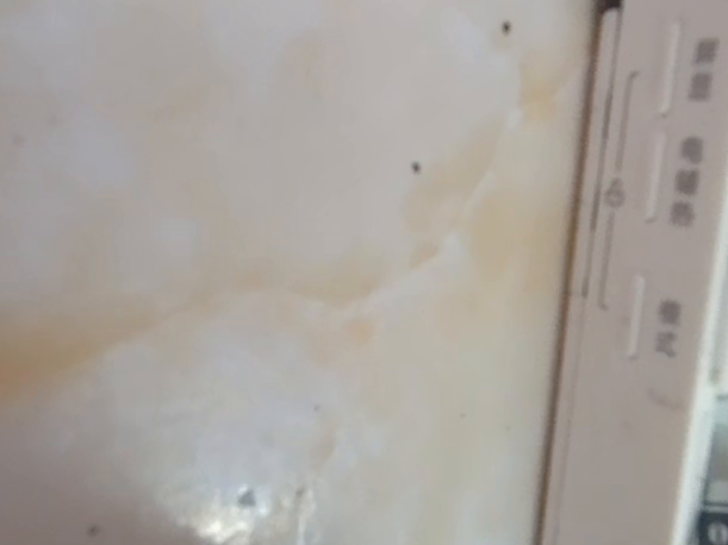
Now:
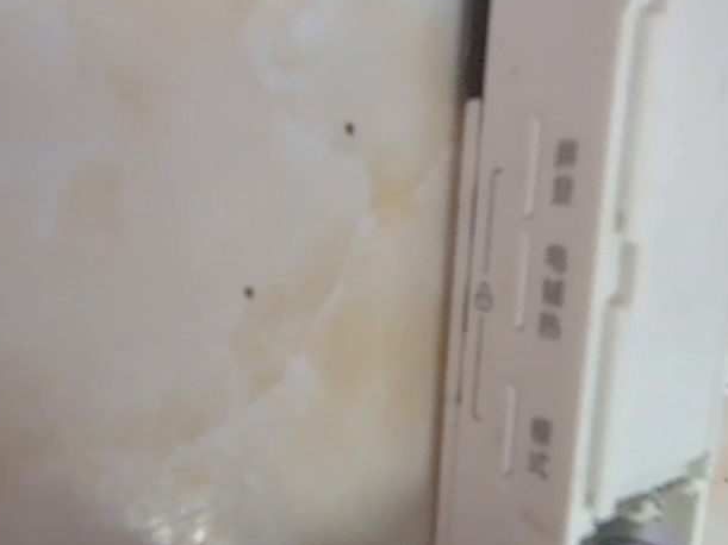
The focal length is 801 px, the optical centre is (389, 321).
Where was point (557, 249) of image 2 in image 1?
[692, 141]
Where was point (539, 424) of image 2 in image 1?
[667, 306]
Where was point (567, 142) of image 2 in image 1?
[707, 41]
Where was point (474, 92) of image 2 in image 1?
[612, 3]
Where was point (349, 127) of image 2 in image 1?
[506, 27]
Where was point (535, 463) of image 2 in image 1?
[662, 343]
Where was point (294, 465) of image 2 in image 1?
[443, 335]
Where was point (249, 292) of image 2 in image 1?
[416, 167]
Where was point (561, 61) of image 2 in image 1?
out of view
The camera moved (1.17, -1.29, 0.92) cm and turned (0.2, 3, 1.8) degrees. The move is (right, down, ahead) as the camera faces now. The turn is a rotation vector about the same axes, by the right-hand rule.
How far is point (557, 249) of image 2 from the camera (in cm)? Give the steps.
In image 1: (692, 141)
Lens distortion: small, but non-square pixels can throw off triangulation
Estimated depth: about 8.2 cm
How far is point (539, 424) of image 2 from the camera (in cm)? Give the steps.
In image 1: (667, 306)
Lens distortion: small
Corrected for the turn = (667, 306) rotated by (-0.2, -3, -1.8) degrees = (620, 301)
Shift in y = 301 - 424 = -123 px
Pixels from centre = 301 - 321 = -20 px
Depth = (focal length * move down - pixels from centre * move ahead) / shift = (801 * (-1.29) - (-20) * 0.92) / (-123) = (-1033.29 - (-18.4)) / (-123) = -1014.89 / (-123) = 8.3 cm
